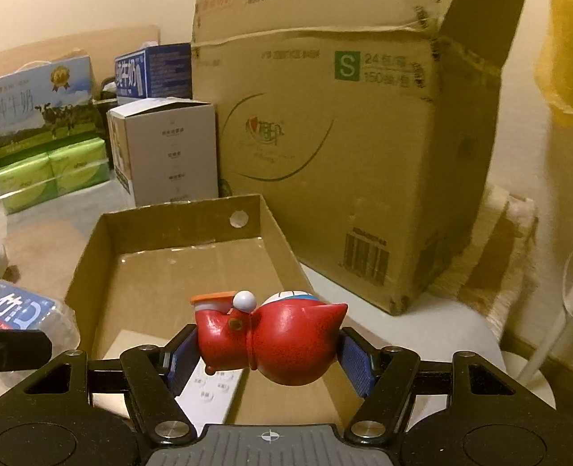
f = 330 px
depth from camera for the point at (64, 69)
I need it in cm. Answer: Approx. 53.7 cm
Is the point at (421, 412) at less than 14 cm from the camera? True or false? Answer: False
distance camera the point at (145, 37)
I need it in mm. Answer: Approx. 1591 mm
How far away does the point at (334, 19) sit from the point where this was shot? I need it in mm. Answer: Approx. 262 mm
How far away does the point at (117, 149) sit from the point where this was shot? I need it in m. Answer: Approx. 0.430 m
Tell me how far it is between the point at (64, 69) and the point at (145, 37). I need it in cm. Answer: Approx. 136.4 cm
